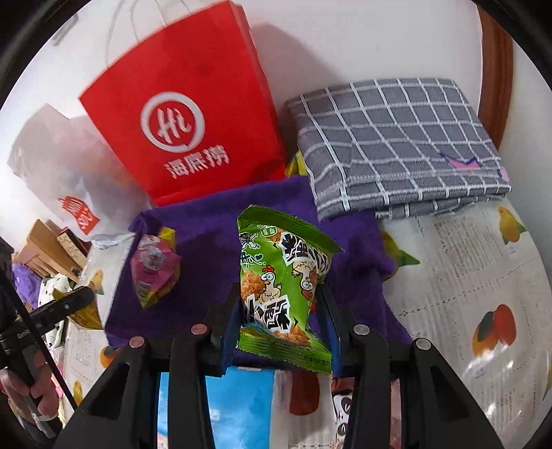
Estimate how far the green packet at (x=281, y=283) lies from the point at (x=272, y=314) in the physical scene.
Answer: 1.5 cm
In this image, which is closer: the green packet at (x=281, y=283) or the point at (x=176, y=240)?
(a) the green packet at (x=281, y=283)
(b) the point at (x=176, y=240)
Answer: (a)
What's the range from the camera to the point at (x=272, y=314)?
(a) 9.6 cm
(b) 17.5 cm
(c) 31.9 cm
Answer: (a)
What depth would a depth sensor at the camera report for the point at (x=394, y=356)?
(a) 6.3 cm
(b) 11.9 cm
(c) 1.8 cm
(d) 3.4 cm
Answer: (a)
